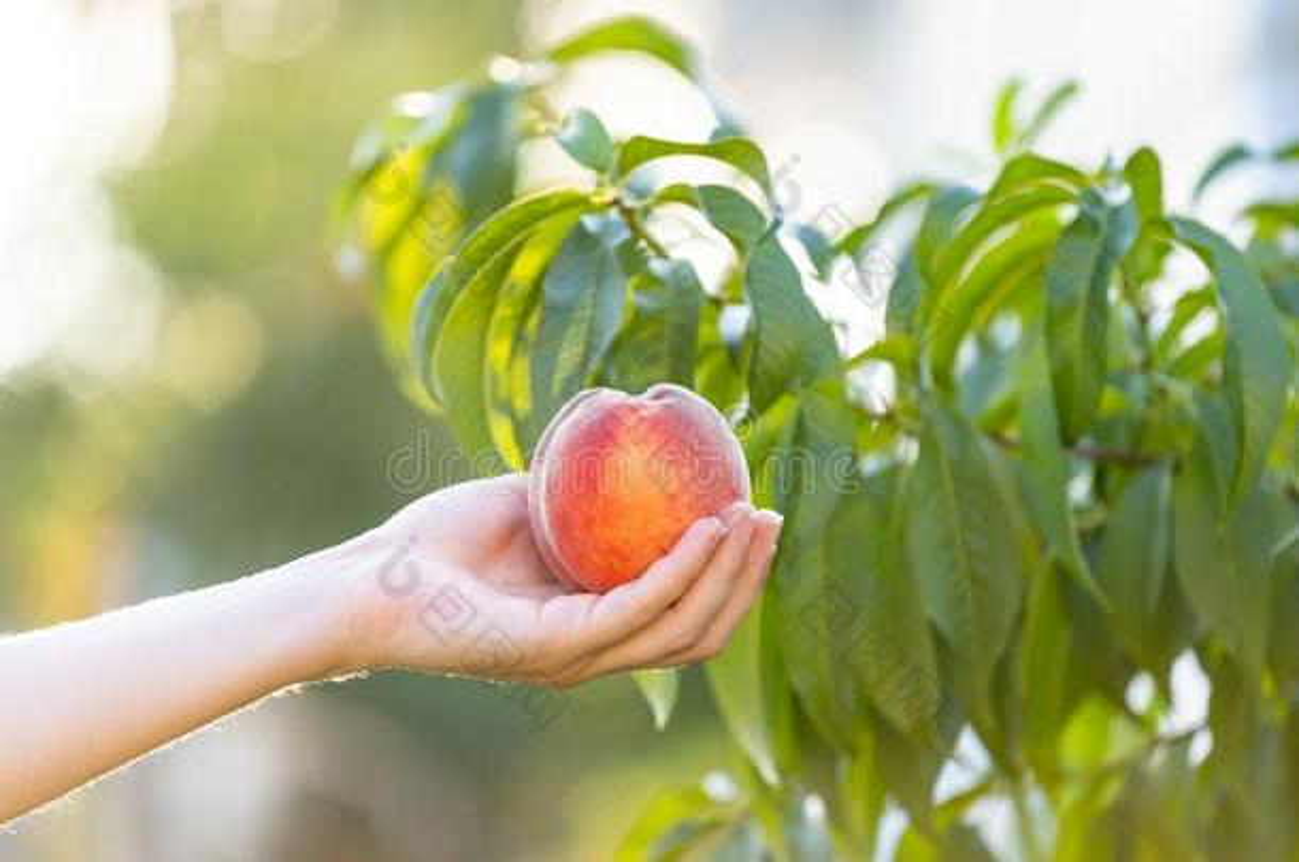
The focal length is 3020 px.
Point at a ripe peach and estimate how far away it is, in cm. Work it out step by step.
Position in the image: (629, 482)
Edges: (537, 545), (720, 416)
Size in the image = sqrt((720 - 537)^2 + (545 - 416)^2) = 224 px
Physical size ≈ 7.6 cm
Depth = focal length * physical size / size in the image = 3020 * 7.6 / 224 = 102.5 cm
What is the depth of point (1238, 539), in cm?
106.8
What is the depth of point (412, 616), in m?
0.962
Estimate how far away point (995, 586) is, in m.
1.076
